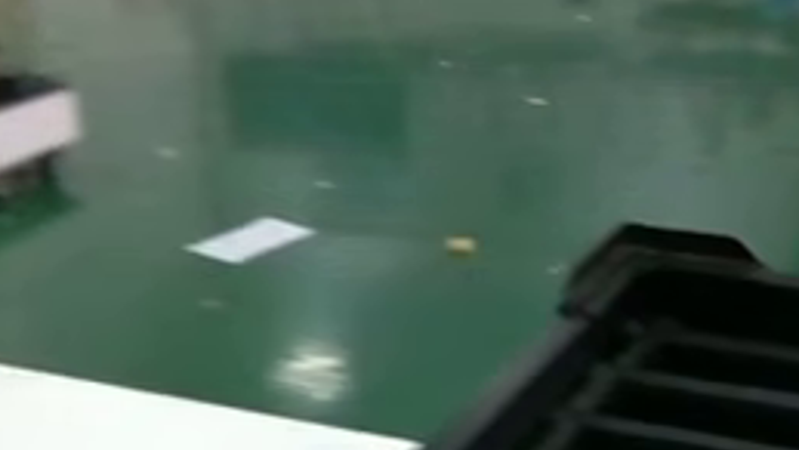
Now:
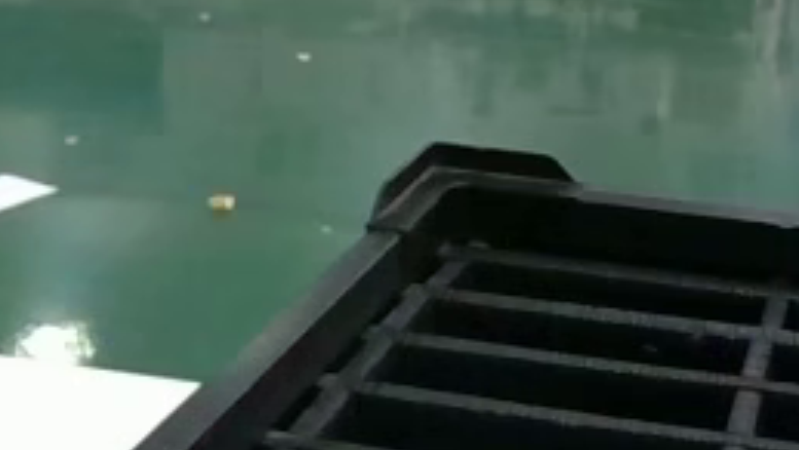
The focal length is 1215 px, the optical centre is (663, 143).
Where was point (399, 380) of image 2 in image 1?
out of view
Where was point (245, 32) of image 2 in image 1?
[484, 77]
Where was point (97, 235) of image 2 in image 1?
[349, 275]
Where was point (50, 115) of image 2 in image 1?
[310, 160]
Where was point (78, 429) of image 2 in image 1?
out of view
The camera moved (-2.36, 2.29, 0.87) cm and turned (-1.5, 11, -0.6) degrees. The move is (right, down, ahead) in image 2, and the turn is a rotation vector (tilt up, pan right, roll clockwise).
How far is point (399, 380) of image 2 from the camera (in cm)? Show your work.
Same point in image 1: out of view, so can't triangulate
Depth ≈ 45.6 cm
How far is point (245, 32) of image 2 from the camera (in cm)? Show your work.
Same point in image 1: (484, 77)
Lens distortion: small
Corrected for the turn = (484, 77) rotated by (1.5, -11, 0.6) degrees = (236, 38)
Disparity in x = 236 - 245 = -9 px, too small to triangulate
Depth ≈ 400.6 cm
